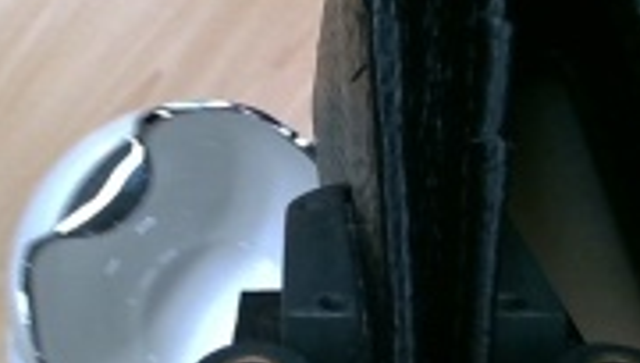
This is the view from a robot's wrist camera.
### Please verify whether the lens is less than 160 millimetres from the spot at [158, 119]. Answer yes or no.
No.

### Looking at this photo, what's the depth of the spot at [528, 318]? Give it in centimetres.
Looks like 7.8 centimetres.

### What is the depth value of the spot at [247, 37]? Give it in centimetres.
About 42.8 centimetres from the camera.

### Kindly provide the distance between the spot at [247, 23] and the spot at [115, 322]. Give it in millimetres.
It's about 184 millimetres.

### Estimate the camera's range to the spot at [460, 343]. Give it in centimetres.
I'd estimate 7.7 centimetres.

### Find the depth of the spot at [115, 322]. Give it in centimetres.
It's roughly 33.6 centimetres from the lens.

